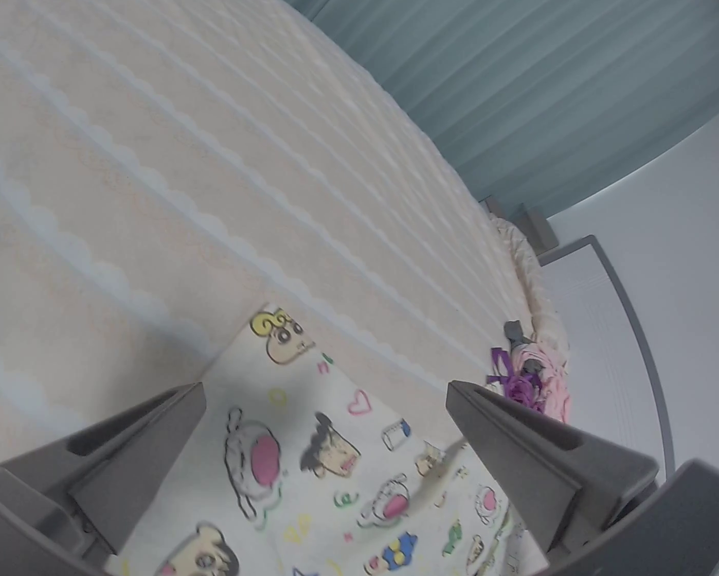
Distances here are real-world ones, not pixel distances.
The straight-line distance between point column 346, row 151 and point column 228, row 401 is 14.5 inches.
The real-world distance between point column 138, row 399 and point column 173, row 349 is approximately 1.3 inches.
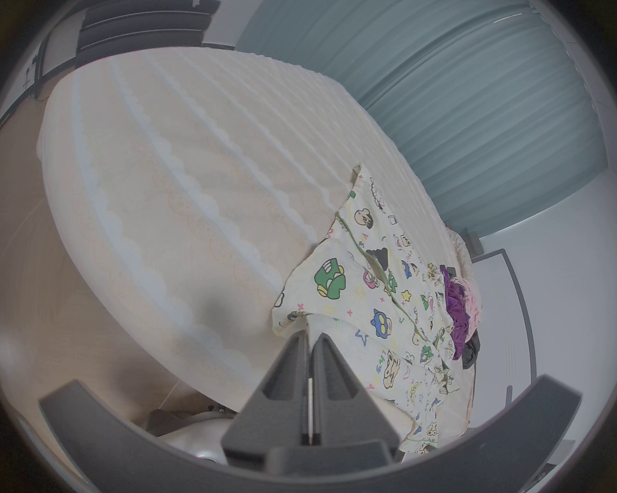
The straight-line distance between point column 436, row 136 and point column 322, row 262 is 62.5 inches.
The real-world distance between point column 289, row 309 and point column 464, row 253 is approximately 59.0 inches.
